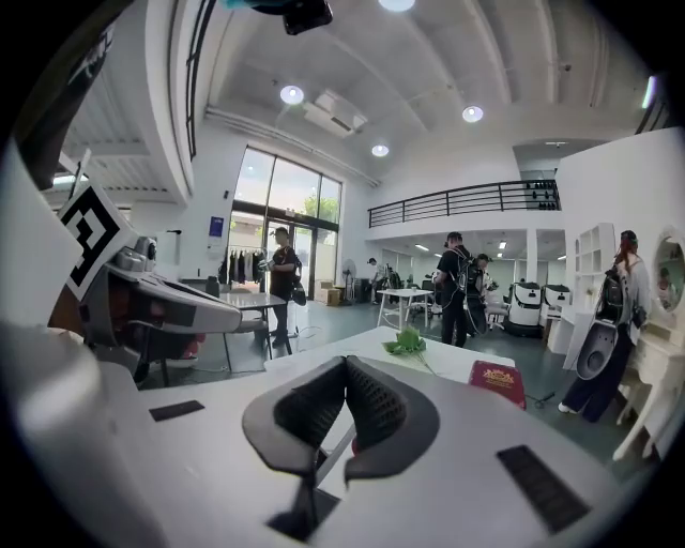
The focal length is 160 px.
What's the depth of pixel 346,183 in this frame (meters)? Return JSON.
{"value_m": 5.24}
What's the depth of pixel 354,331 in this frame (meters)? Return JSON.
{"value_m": 2.93}
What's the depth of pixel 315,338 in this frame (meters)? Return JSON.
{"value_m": 2.51}
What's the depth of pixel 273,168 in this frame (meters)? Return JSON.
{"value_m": 3.89}
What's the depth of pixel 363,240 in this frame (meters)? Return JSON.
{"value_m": 5.84}
